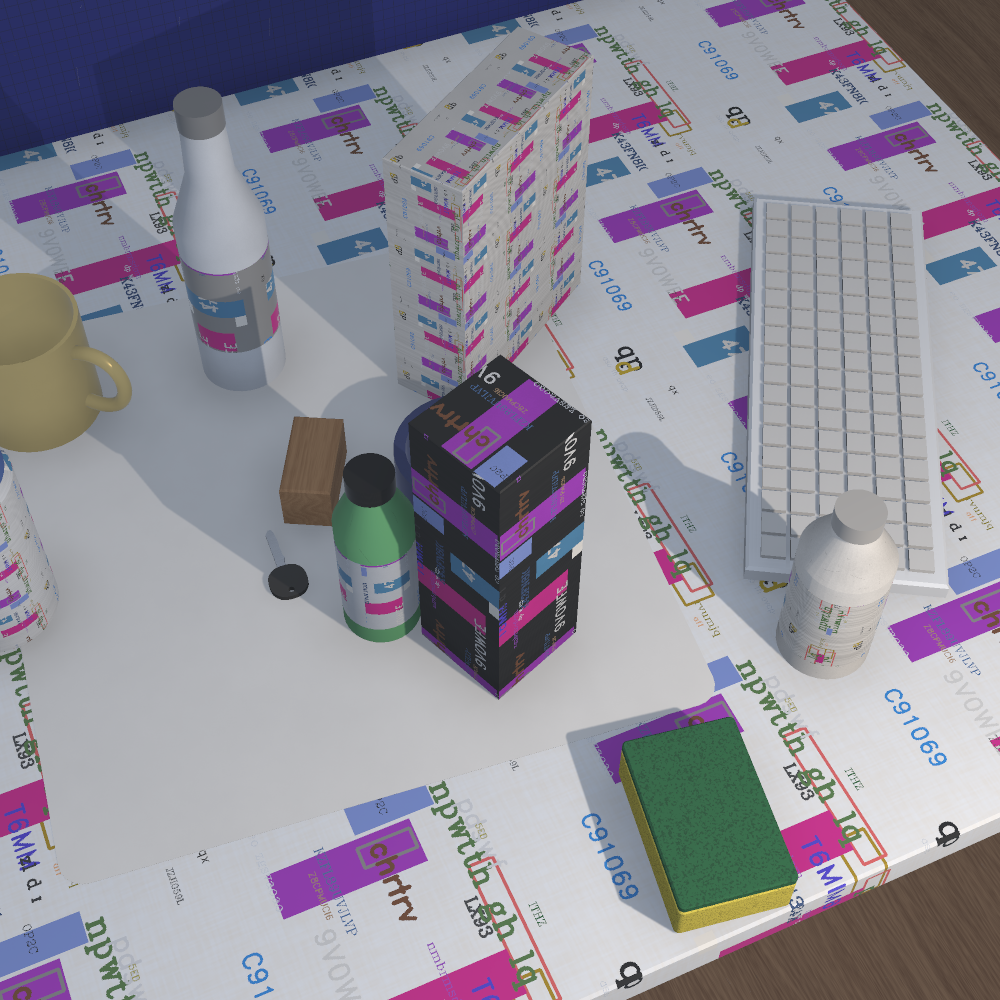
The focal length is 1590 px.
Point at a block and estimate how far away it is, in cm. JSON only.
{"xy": [313, 471], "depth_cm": 104.1}
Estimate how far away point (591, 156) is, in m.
1.291
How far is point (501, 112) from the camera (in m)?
1.001
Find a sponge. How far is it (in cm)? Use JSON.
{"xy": [706, 824], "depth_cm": 88.9}
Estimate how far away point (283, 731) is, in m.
0.965
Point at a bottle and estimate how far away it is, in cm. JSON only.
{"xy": [838, 588], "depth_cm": 91.5}
